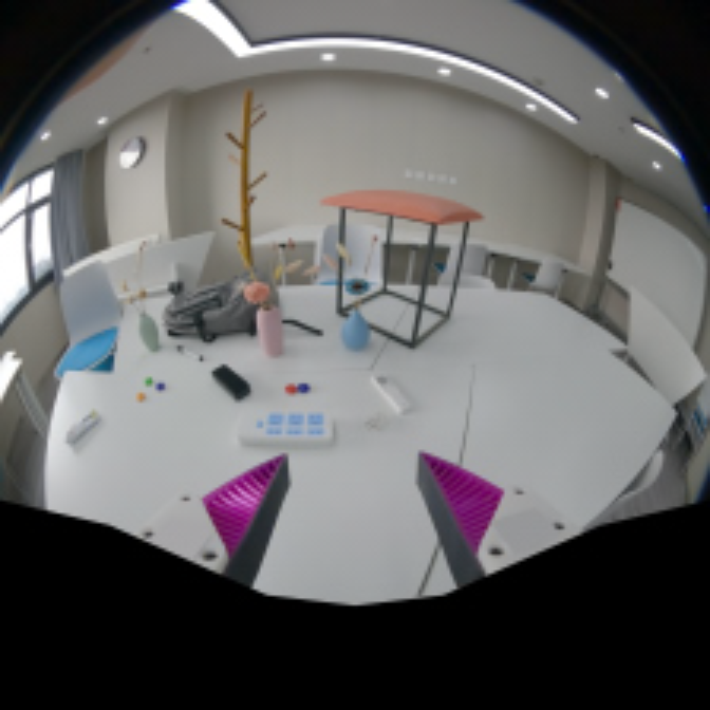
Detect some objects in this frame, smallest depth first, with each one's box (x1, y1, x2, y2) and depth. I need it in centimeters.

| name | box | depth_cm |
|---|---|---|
| white remote control | [238, 412, 333, 447] | 58.0 |
| black smartphone | [212, 365, 250, 399] | 68.2 |
| white remote control | [371, 374, 412, 415] | 71.2 |
| pink vase | [257, 307, 282, 358] | 77.0 |
| green vase | [139, 314, 158, 352] | 78.6 |
| blue vase | [342, 307, 371, 352] | 84.9 |
| gray backpack | [165, 276, 257, 342] | 87.1 |
| blue white chair | [317, 225, 384, 288] | 181.9 |
| blue white chair | [523, 260, 567, 298] | 251.5 |

